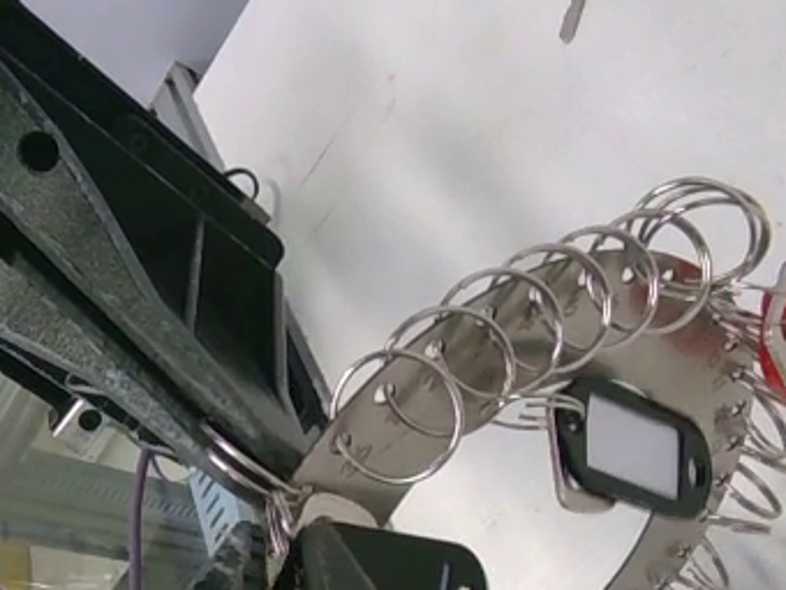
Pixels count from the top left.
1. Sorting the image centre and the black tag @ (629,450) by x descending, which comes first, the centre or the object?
the object
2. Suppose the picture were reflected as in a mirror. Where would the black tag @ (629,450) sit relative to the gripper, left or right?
left
